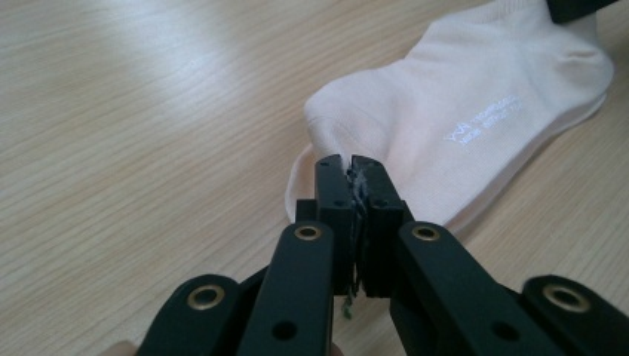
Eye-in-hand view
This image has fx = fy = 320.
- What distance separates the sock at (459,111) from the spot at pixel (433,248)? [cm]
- About 10.2 cm
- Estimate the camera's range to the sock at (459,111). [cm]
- About 14.9 cm
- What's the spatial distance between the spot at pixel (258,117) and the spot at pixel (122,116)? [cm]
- About 7.1 cm
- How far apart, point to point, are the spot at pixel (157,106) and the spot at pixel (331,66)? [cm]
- About 9.9 cm
